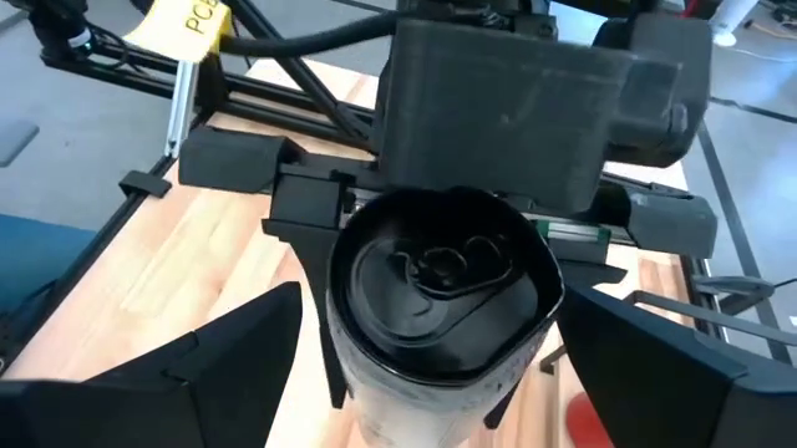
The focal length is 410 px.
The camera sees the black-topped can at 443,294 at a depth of 4 inches.
